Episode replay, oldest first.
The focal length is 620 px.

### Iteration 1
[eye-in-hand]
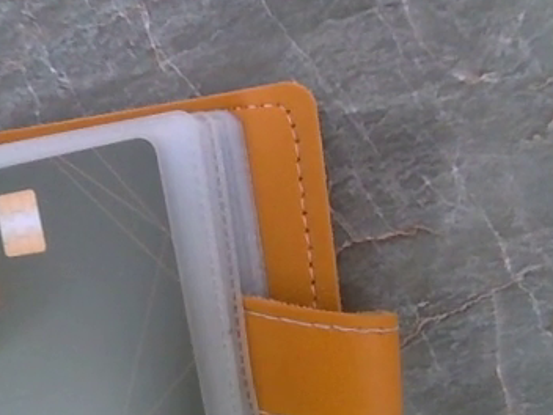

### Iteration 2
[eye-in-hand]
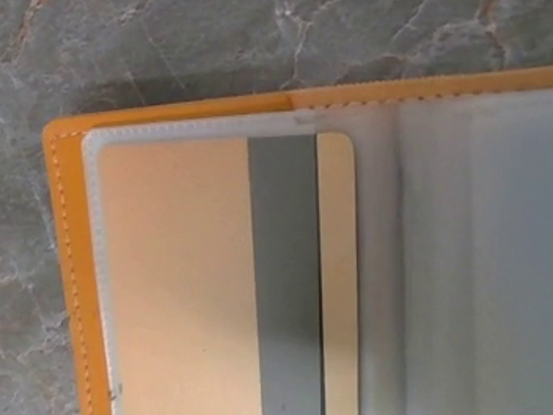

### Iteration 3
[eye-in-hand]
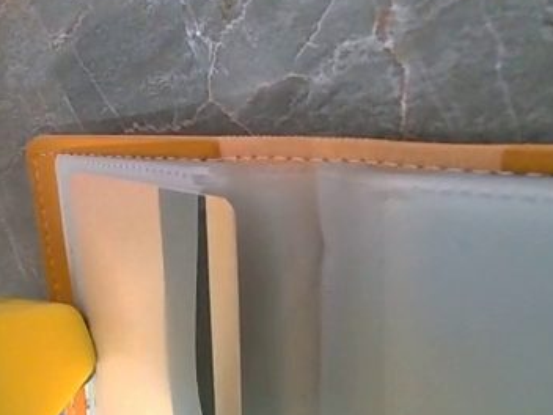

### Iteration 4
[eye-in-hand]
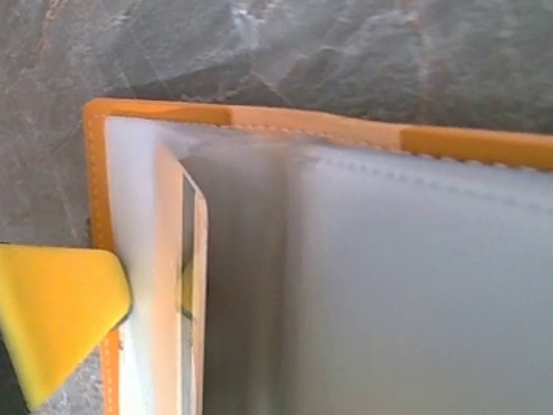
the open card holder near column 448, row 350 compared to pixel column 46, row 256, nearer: the open card holder near column 448, row 350
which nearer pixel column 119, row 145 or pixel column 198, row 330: pixel column 198, row 330
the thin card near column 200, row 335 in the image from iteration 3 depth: 10.0 cm
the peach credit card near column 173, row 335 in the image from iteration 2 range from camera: 12.1 cm
